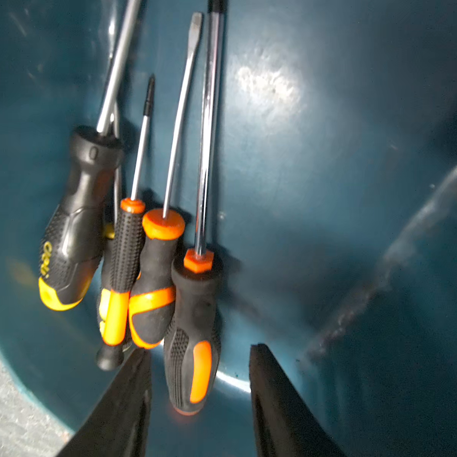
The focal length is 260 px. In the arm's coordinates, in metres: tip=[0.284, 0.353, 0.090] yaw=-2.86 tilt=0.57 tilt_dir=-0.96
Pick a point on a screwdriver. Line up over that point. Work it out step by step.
Screwdriver: at (192, 349)
Spot straight below the gripper: (225, 326)
Offset right in the picture ≈ -0.014 m
Offset up in the picture ≈ -0.004 m
Picture right, in the arm's axes = (cos(yaw), sin(yaw)) = (cos(-2.86), sin(-2.86)) = (-0.961, -0.278)
Picture up, in the arm's axes = (-sin(yaw), cos(yaw)) = (0.278, -0.961)
Move = offset right × picture right + offset up × picture up = -0.014 × (-0.961, -0.278) + (-0.004) × (0.278, -0.961) = (0.012, 0.008) m
Target = tip + move = (0.284, 0.353) + (0.012, 0.008) = (0.296, 0.361) m
Distance to move = √(0.012² + 0.008²) = 0.014 m
Already lined up (within 0.02 m)? 0.014 < 0.02, so yes
